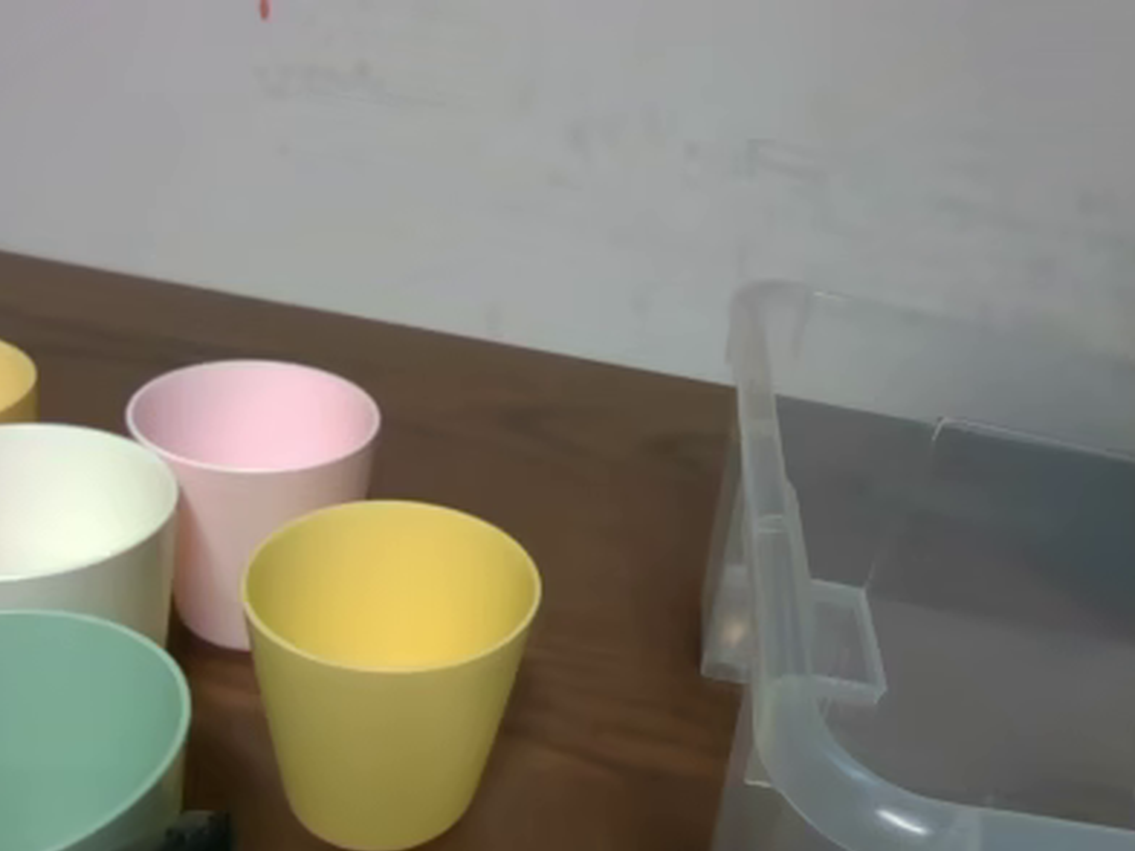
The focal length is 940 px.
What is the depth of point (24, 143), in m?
0.540
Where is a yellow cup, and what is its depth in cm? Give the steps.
Pixel: (392, 591)
Edge pixels: (313, 831), (418, 506)
Apparent size = √((418 − 313)² + (831 − 506)²) = 342 px
True size ≈ 9.9 cm
Distance = focal length × true size / apparent size = 940 × 9.9 / 342 = 27.2 cm
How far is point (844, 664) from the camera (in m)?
0.395
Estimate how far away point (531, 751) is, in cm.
32.5
